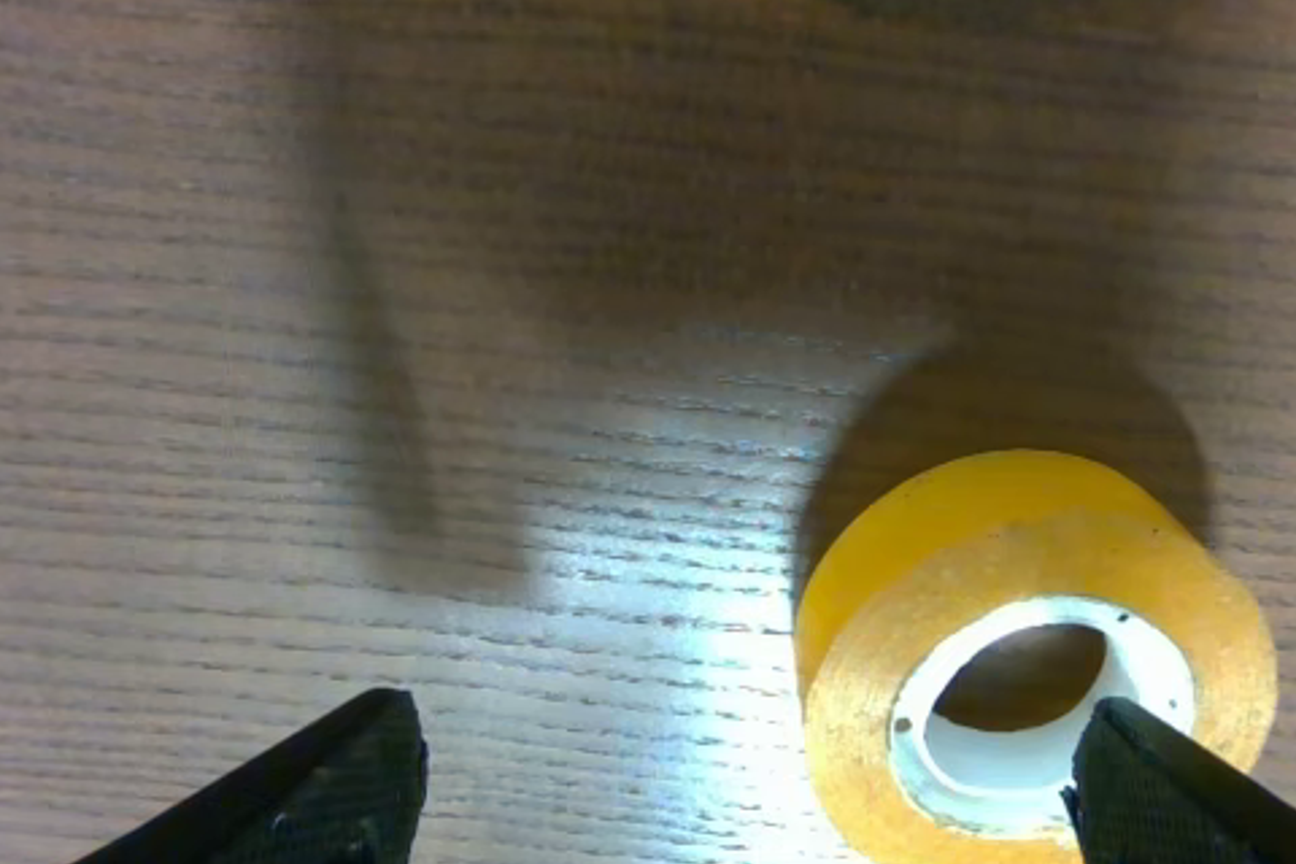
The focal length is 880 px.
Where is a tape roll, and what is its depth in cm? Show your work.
Location: (1019, 541)
Edges: (824, 805), (1194, 541)
Size in the image = √((1194 − 824)² + (805 − 541)²) = 455 px
Actual size ≈ 5.3 cm
Depth = focal length × actual size / size in the image = 880 × 5.3 / 455 = 10.3 cm
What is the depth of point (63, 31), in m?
0.093
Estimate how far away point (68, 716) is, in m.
0.123
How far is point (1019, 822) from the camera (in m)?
0.108
